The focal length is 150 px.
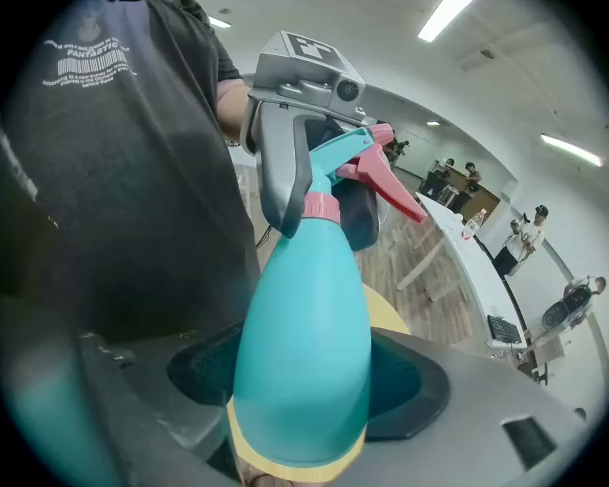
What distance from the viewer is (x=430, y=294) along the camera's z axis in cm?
162.0

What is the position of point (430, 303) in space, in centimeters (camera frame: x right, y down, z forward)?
(161.9, 76.4, 154.1)

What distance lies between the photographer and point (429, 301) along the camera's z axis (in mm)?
1558

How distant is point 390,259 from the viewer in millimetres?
1996

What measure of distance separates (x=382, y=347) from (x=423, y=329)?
195.6 cm

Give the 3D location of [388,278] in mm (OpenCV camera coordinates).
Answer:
(1053, 436, 1733)

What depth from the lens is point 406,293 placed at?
1.61m

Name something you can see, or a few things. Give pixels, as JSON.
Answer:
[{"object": "teal spray bottle", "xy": [302, 352]}, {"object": "pink trigger", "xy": [390, 189]}]

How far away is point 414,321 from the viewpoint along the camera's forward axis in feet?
4.42

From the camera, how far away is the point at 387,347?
0.254 ft

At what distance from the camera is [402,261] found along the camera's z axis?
2013 mm

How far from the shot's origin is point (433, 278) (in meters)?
1.87
